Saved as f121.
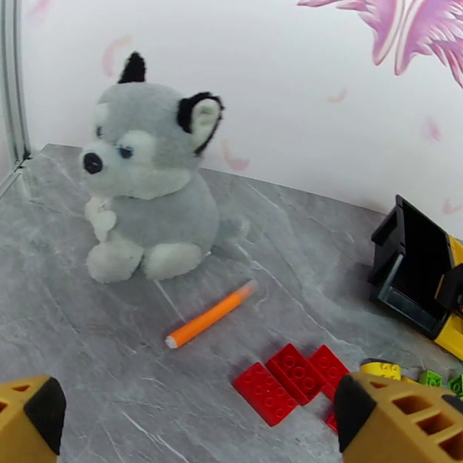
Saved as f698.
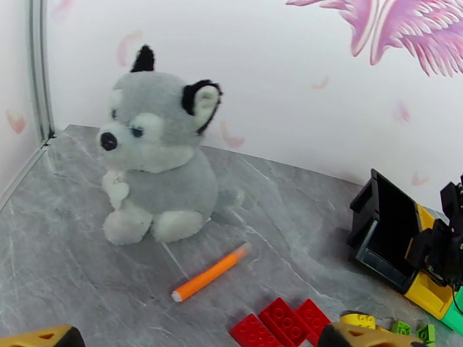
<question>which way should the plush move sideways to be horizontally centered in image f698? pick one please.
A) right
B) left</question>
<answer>A)</answer>
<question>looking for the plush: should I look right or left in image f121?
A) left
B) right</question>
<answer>A)</answer>
